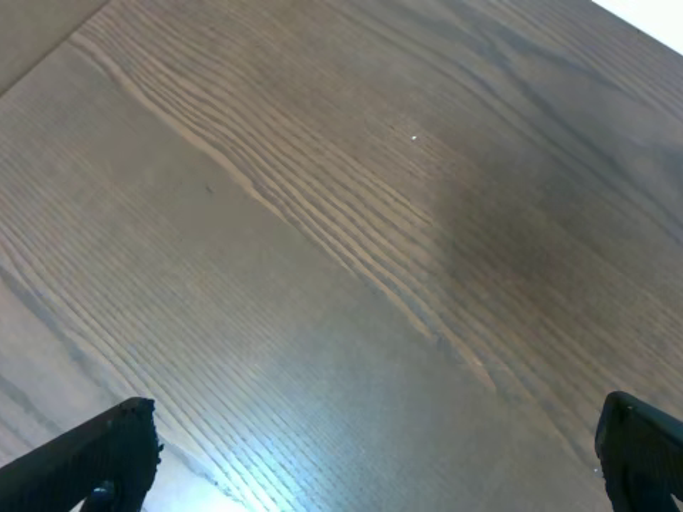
### Range to the spot at pixel (61, 388)? Use inches. Tell me briefly.
Maybe 14.8 in.

### Range to the spot at pixel (34, 248)? Use inches. Tell me briefly.
Maybe 16.1 in.

### Range to the spot at pixel (300, 334)? Use inches. Tell me briefly.
Maybe 14.5 in.

